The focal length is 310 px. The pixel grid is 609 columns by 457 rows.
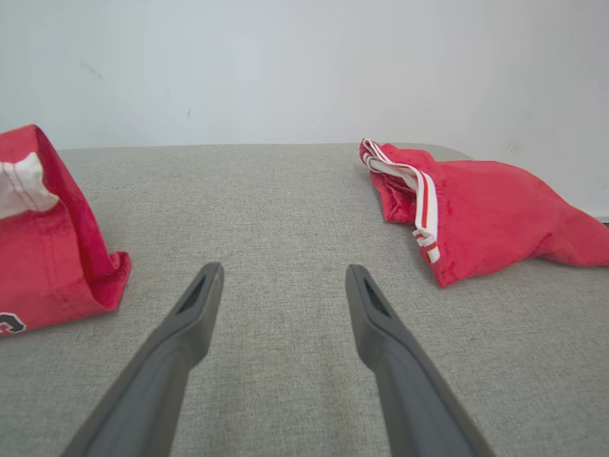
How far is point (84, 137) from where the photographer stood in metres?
0.60

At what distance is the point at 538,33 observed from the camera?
610 mm

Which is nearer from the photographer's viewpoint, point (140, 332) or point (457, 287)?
point (140, 332)

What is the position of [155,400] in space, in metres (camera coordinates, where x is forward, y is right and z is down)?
(0.063, -0.031, 0.036)

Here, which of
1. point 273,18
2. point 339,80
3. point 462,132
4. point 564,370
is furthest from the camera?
point 462,132

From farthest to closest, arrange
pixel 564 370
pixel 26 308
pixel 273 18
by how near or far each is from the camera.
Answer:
pixel 273 18, pixel 564 370, pixel 26 308

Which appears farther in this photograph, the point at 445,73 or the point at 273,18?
the point at 445,73

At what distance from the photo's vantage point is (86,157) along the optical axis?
37.4cm

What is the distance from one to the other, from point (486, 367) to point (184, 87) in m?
0.62

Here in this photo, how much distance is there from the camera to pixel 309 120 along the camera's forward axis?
651 millimetres

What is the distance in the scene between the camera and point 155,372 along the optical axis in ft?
0.22

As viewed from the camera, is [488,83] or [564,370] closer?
[564,370]

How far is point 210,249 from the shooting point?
23.1cm

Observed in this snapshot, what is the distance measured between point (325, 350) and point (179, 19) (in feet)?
1.94

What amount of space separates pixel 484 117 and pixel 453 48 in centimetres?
17.5

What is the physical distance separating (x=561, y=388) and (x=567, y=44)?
75.4 cm

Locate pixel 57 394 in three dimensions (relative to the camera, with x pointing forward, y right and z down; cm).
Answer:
(14.8, -12.5, 8.4)

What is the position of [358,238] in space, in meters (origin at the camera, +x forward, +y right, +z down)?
(0.254, 0.043, 0.008)

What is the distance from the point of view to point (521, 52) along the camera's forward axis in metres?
0.63

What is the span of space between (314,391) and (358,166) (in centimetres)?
26.9

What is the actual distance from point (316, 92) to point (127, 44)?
0.35 meters

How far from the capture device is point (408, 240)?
0.848 feet

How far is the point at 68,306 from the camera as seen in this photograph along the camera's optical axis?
16.3 centimetres
